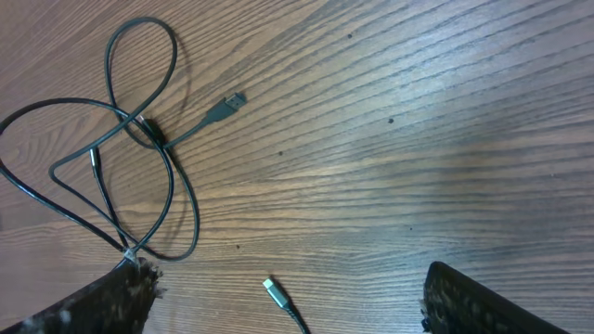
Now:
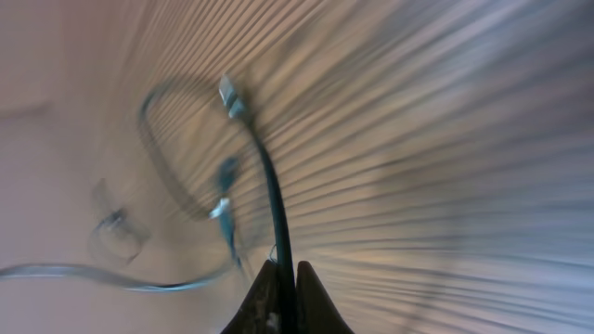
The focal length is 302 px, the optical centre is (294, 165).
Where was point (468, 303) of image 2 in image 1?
[253, 210]
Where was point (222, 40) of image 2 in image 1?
[147, 58]
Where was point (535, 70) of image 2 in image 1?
[274, 100]
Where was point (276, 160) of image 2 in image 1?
[166, 134]
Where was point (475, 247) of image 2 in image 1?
[256, 177]
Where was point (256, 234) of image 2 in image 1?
[141, 189]
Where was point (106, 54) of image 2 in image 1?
[37, 41]
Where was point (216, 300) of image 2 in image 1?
[86, 264]
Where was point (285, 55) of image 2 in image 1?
[183, 74]
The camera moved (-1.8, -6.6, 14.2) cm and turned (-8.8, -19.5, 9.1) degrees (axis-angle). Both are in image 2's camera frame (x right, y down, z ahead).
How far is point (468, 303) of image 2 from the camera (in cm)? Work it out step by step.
Match in image 1: (253, 210)
Lens distortion: small
Without the rotation = (253, 210) rotated by (8.8, 19.5, -9.1) degrees = (361, 161)
Parallax in y = 161 − 303 = -142 px
Pixels from centre = 161 − 165 = -4 px
Depth = (focal length × move down − pixels from centre × move ahead) / parallax = (302 × (-6.6) − (-4) × 14.2) / (-142) = (-1993.2 − (-56.8)) / (-142) = -1936.4 / (-142) = 13.6 cm
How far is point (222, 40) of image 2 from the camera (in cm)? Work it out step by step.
Match in image 1: (147, 58)
Lens distortion: small
Without the rotation = (147, 58) rotated by (8.8, 19.5, -9.1) degrees = (237, 34)
Parallax in x = 237 − 222 = 15 px
Pixels from centre = 237 − 294 = -57 px
Depth = (focal length × move right − pixels from centre × move ahead) / parallax = (302 × (-1.8) − (-57) × 14.2) / 15 = (-543.6 − (-809.4)) / 15 = 265.8 / 15 = 17.7 cm
